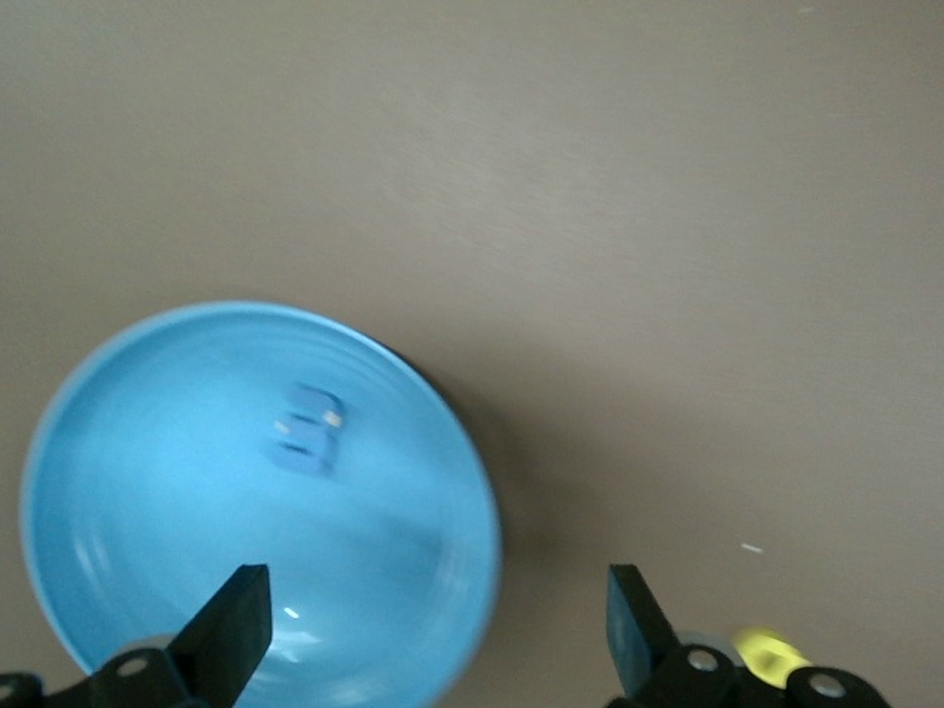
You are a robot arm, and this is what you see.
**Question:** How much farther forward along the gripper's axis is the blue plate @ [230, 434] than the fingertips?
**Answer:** 8.6 centimetres

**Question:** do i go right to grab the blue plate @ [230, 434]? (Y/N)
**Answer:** N

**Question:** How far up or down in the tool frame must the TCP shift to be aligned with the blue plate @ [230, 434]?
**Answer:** up by 2.3 centimetres

